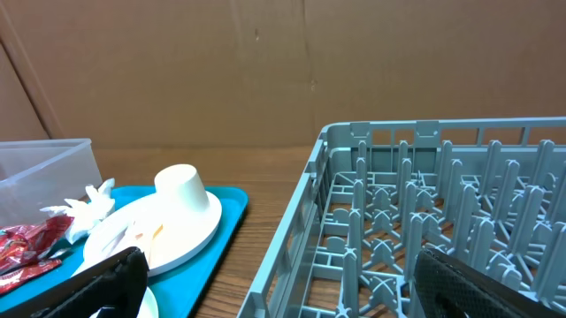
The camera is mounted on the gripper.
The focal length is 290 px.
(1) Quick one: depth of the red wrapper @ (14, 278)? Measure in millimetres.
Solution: 357 millimetres
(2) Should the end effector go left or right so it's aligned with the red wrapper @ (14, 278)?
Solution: left
